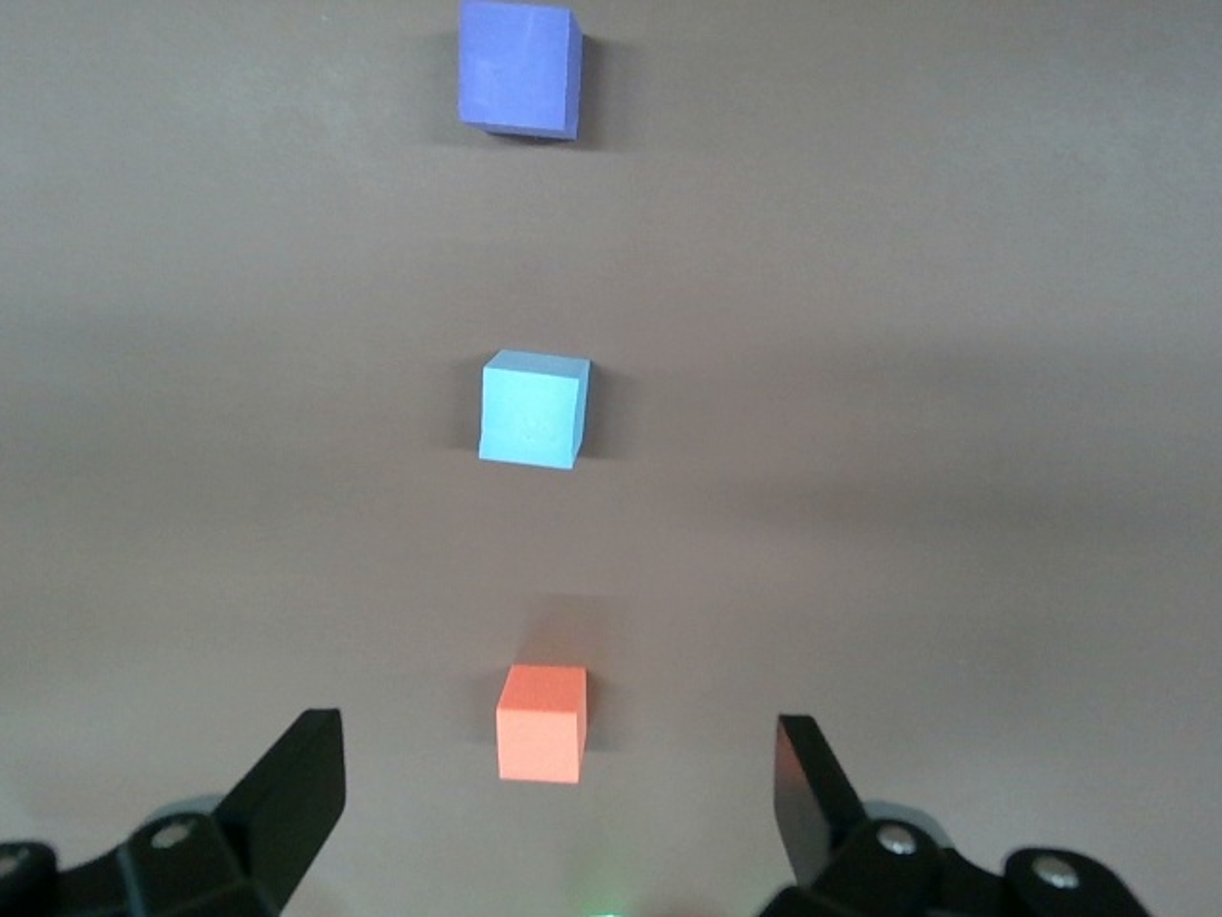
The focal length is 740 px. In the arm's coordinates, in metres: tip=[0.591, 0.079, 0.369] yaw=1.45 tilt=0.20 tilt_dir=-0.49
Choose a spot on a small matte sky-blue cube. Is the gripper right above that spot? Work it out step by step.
Small matte sky-blue cube: pixel (531, 425)
Spot straight below the gripper: (632, 388)
Error right in the image: about -0.061 m
Error up in the image: about -0.011 m
Image right, in the arm's axes = (cos(yaw), sin(yaw)) = (cos(1.45), sin(1.45)) = (0.121, 0.993)
Image up, in the arm's axes = (-sin(yaw), cos(yaw)) = (-0.993, 0.121)
Move = error right * image right + error up * image up = -0.061 * (0.121, 0.993) + (-0.011) * (-0.993, 0.121) = (0.004, -0.062) m
Goal = tip + move = (0.591, 0.079) + (0.004, -0.062) = (0.595, 0.017) m
Distance to move = sqrt(0.004^2 + (-0.062)^2) = 0.062 m
Lined up (within 0.02 m)? 0.062 >= 0.02, so no
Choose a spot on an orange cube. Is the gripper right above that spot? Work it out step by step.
Orange cube: pixel (541, 707)
Spot straight below the gripper: (632, 388)
Error right in the image: about -0.069 m
Error up in the image: about -0.232 m
Image right, in the arm's axes = (cos(yaw), sin(yaw)) = (cos(1.45), sin(1.45)) = (0.121, 0.993)
Image up, in the arm's axes = (-sin(yaw), cos(yaw)) = (-0.993, 0.121)
Move = error right * image right + error up * image up = -0.069 * (0.121, 0.993) + (-0.232) * (-0.993, 0.121) = (0.222, -0.097) m
Goal = tip + move = (0.591, 0.079) + (0.222, -0.097) = (0.813, -0.018) m
Distance to move = sqrt(0.222^2 + (-0.097)^2) = 0.242 m
Lined up (within 0.02 m)? 0.242 >= 0.02, so no
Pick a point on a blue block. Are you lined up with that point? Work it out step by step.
Blue block: pixel (520, 48)
Spot straight below the gripper: (632, 388)
Error right in the image: about -0.057 m
Error up in the image: about 0.201 m
Image right, in the arm's axes = (cos(yaw), sin(yaw)) = (cos(1.45), sin(1.45)) = (0.121, 0.993)
Image up, in the arm's axes = (-sin(yaw), cos(yaw)) = (-0.993, 0.121)
Move = error right * image right + error up * image up = -0.057 * (0.121, 0.993) + 0.201 * (-0.993, 0.121) = (-0.206, -0.032) m
Goal = tip + move = (0.591, 0.079) + (-0.206, -0.032) = (0.385, 0.047) m
Distance to move = sqrt((-0.206)^2 + (-0.032)^2) = 0.208 m
Lined up (within 0.02 m)? 0.208 >= 0.02, so no
